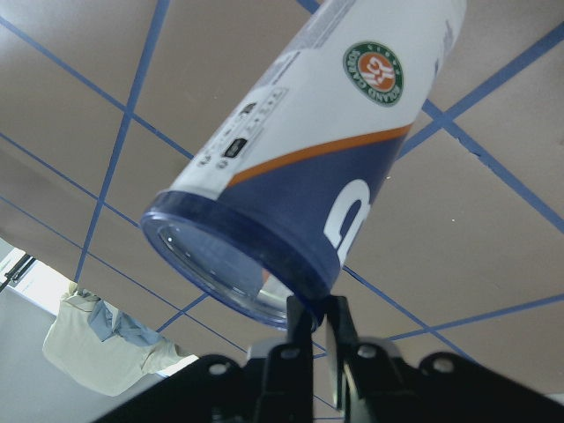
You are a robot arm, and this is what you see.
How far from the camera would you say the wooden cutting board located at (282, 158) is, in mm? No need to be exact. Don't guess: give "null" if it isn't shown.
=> null
Okay, how far behind the point at (211, 172) does the point at (521, 93) sit, in mm? No need to be exact.
=> Approx. 163 millimeters.
Where in the image do you see the tube, and how far from the camera (in mm)? Don't guess: give "null" if it isn't shown.
=> (307, 168), 133 millimeters
